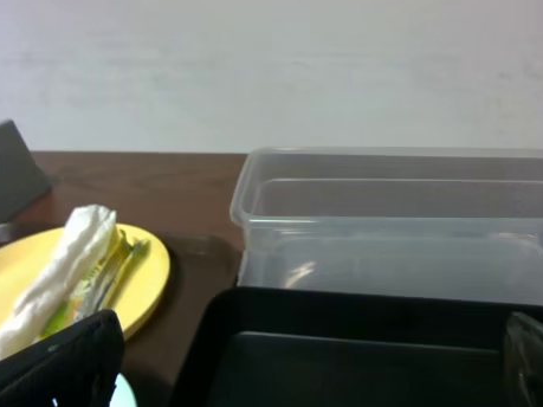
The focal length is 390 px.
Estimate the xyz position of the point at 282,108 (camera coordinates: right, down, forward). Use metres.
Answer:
(0.018, -0.146, 0.591)

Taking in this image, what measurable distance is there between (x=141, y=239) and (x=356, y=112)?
1.199ft

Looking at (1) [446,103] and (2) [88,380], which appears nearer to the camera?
(2) [88,380]

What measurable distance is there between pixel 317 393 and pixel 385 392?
47 mm

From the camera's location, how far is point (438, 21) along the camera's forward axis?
0.507 m

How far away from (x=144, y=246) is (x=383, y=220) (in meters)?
0.240

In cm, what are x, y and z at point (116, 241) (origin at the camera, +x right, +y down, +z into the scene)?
(-15.3, 3.8, 39.6)

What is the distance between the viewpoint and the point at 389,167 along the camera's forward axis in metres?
0.373

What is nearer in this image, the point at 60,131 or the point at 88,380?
the point at 88,380

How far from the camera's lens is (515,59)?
1.700 feet

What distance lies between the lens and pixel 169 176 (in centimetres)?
57.0

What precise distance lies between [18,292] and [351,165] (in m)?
0.325

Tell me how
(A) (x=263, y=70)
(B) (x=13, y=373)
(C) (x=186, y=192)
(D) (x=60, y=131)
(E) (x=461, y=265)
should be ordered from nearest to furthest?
(B) (x=13, y=373) → (E) (x=461, y=265) → (C) (x=186, y=192) → (A) (x=263, y=70) → (D) (x=60, y=131)

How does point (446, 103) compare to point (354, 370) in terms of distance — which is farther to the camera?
point (446, 103)

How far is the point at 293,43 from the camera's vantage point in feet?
1.780

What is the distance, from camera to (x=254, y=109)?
0.597 metres

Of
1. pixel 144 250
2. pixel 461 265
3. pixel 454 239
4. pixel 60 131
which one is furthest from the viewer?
pixel 60 131

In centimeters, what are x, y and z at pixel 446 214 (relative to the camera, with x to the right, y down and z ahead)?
(18.5, 1.2, 39.0)

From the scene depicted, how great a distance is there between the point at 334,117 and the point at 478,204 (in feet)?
0.900

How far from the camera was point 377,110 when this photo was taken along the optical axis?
577 millimetres

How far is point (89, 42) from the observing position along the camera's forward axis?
574 millimetres

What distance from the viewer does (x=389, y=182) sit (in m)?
0.380
